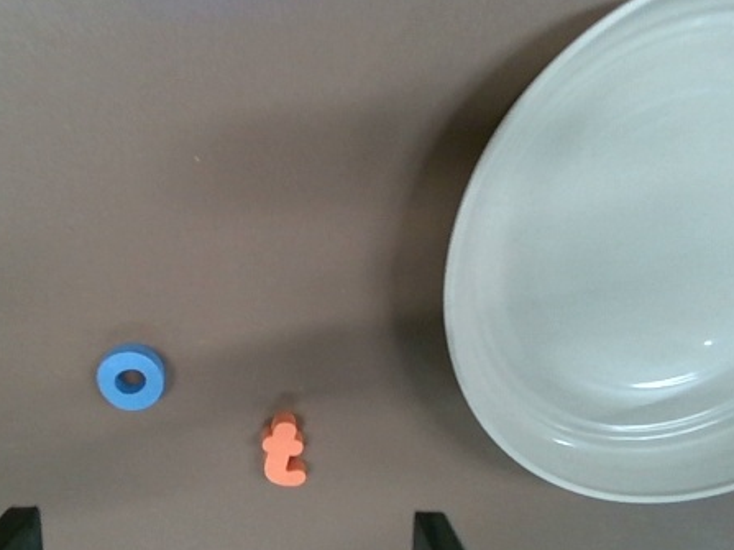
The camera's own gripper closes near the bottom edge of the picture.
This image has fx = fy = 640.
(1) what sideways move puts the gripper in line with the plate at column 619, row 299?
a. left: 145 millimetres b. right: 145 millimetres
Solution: b.
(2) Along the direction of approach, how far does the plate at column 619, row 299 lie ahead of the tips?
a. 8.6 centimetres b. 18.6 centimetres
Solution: a.
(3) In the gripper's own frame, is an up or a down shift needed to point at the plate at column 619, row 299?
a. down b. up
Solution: b.
